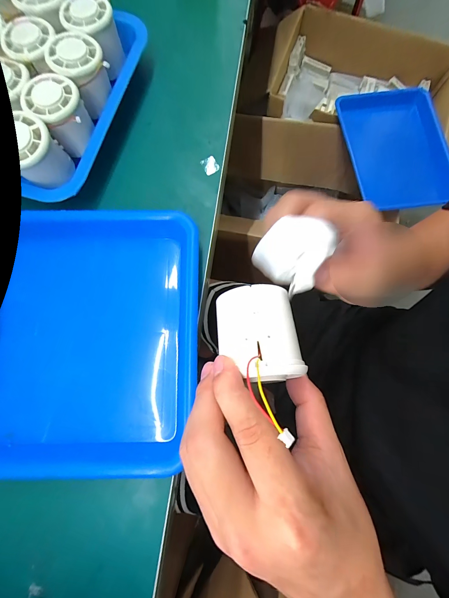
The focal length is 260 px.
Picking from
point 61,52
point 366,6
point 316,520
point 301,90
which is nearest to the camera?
point 316,520

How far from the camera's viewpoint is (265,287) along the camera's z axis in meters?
0.164

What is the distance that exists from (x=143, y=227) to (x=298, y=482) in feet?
0.835

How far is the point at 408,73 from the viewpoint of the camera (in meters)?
0.876

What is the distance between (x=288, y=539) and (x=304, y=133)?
0.828 m

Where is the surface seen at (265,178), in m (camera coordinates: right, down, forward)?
(0.132, -0.385, 0.819)

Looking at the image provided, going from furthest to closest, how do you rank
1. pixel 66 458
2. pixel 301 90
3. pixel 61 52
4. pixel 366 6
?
pixel 366 6, pixel 301 90, pixel 61 52, pixel 66 458

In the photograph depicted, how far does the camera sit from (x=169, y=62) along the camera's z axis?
377mm

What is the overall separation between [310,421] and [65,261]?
0.282 meters

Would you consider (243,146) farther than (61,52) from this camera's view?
Yes

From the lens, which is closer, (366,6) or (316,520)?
(316,520)

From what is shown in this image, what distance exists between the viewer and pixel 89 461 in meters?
0.229

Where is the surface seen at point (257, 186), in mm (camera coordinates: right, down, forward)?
(114, -387, 883)

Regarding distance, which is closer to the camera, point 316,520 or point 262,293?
point 316,520

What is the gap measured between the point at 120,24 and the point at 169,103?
9.1 centimetres

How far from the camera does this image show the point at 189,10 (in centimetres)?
38.0

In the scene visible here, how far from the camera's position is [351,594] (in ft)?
0.389

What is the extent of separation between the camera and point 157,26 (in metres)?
0.372

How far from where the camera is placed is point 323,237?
149 mm

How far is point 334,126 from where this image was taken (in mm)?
678

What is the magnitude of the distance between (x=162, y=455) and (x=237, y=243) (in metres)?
0.506

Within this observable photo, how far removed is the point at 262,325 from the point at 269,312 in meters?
0.010

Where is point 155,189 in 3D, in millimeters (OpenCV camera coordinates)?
(-86, -138, 322)
